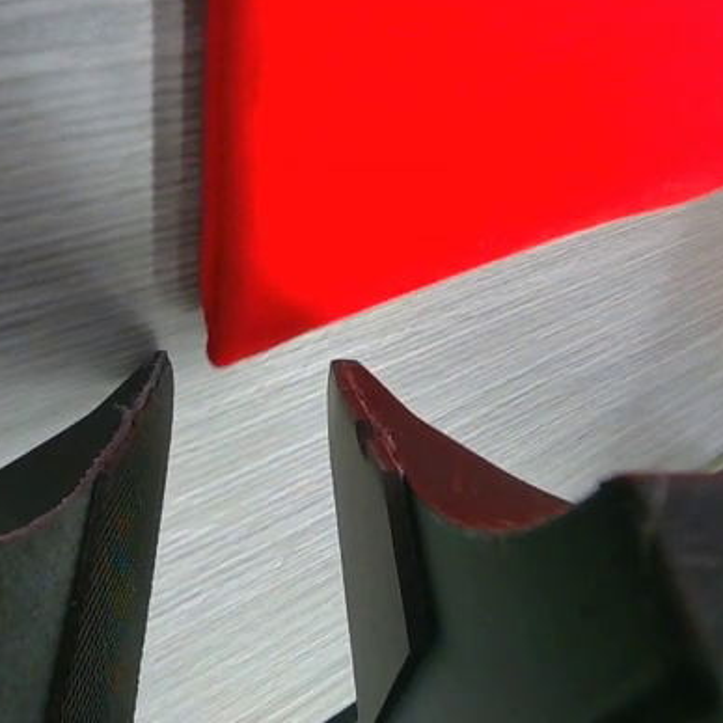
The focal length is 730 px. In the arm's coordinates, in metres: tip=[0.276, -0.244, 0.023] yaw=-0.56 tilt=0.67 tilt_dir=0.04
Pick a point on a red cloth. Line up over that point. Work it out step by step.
Red cloth: at (489, 43)
Where the gripper would land: (235, 352)
Offset right in the image ≈ 0.062 m
Offset up in the image ≈ 0.058 m
Image right, in the arm's axes = (cos(yaw), sin(yaw)) = (cos(-0.56), sin(-0.56)) = (0.847, -0.531)
Image up, in the arm's axes = (-sin(yaw), cos(yaw)) = (0.531, 0.847)
Move = offset right * image right + offset up * image up = 0.062 * (0.847, -0.531) + 0.058 * (0.531, 0.847) = (0.083, 0.016) m
Target = tip + move = (0.276, -0.244) + (0.083, 0.016) = (0.359, -0.228) m
Distance to move = sqrt(0.083^2 + 0.016^2) = 0.085 m
Already lined up (within 0.02 m)? 0.085 >= 0.02, so no
